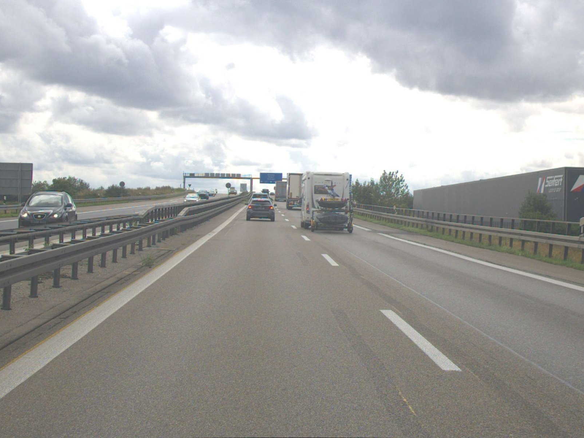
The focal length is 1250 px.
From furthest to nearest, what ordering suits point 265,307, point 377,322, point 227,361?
point 265,307 > point 377,322 > point 227,361

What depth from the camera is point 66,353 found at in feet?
39.7

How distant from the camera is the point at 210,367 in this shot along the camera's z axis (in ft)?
37.0

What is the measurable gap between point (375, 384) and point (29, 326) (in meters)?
5.89

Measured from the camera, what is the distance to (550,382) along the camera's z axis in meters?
10.6

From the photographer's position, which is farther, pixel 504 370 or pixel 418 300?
pixel 418 300

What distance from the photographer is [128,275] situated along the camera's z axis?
23.8 meters

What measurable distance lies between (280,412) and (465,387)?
2.00 metres

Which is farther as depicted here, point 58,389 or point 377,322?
point 377,322

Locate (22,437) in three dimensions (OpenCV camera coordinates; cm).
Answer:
(-170, 137, 786)

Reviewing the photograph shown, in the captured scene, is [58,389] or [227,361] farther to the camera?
[227,361]

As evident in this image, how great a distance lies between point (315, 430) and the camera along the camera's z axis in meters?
8.26

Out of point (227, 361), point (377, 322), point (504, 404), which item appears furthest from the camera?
point (377, 322)

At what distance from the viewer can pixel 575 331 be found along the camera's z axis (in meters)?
14.8

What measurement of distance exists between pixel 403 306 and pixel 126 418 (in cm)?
979

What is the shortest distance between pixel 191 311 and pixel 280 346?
150 inches

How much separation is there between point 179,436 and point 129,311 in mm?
8731

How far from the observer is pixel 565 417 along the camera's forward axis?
8.84 metres

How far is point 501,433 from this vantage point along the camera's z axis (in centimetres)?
819

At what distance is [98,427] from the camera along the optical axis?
8350 millimetres

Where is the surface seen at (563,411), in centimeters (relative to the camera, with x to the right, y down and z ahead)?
(197, 139, 912)

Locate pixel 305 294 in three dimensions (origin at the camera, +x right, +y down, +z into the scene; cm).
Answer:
(21, 118, 1982)

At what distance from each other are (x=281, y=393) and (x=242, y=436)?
1.81m
